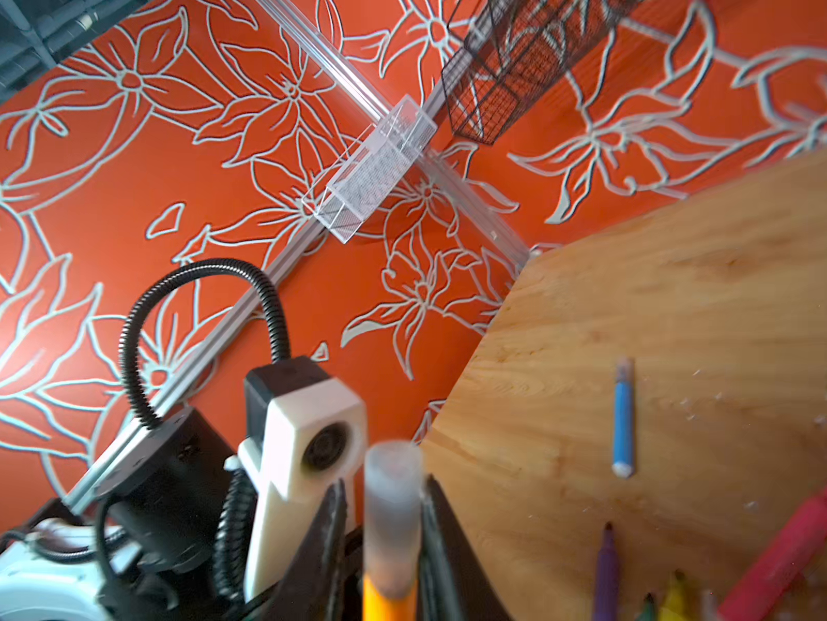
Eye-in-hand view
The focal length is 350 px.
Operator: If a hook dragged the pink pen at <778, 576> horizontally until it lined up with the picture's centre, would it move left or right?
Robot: left
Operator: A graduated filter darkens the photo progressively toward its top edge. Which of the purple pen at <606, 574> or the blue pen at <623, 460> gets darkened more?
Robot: the blue pen
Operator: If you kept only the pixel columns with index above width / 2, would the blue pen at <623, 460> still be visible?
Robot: yes
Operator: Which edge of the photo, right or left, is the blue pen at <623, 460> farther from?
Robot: left
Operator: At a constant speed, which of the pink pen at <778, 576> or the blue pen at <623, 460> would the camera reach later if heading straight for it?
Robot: the blue pen
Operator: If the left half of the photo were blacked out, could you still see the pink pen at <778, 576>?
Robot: yes
